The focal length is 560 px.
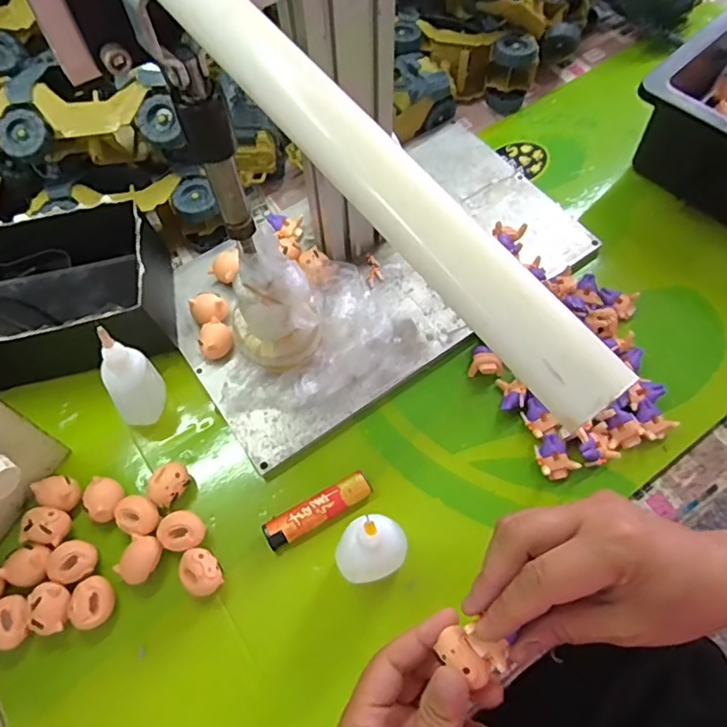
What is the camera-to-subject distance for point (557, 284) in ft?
1.528

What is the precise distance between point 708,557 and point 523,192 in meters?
0.357

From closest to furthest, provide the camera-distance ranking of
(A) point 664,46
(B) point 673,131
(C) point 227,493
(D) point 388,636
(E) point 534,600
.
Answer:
(E) point 534,600 < (D) point 388,636 < (C) point 227,493 < (B) point 673,131 < (A) point 664,46

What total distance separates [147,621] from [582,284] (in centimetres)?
41.6

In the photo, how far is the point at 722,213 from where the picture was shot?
49.9 cm

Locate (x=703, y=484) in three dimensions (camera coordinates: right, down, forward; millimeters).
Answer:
(251, 89, 412)

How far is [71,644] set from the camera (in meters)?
0.362

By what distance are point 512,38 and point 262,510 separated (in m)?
0.497

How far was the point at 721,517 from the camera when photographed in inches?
40.13

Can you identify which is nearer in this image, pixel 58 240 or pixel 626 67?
pixel 58 240

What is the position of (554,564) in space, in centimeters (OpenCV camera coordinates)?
(9.0, 9.5, 26.5)

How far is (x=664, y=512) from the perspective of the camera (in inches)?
15.87

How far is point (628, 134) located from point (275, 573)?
52.5 centimetres

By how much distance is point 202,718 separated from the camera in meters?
0.346

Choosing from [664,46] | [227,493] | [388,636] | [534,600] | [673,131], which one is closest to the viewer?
[534,600]

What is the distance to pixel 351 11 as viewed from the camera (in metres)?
0.308

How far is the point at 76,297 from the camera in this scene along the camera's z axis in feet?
1.468

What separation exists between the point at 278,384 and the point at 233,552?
126 millimetres

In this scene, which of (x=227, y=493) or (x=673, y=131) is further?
(x=673, y=131)

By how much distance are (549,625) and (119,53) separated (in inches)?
12.83

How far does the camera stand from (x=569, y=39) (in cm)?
56.7

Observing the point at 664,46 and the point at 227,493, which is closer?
the point at 227,493

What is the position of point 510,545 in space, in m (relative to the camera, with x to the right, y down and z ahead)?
(0.074, 0.092, 0.281)
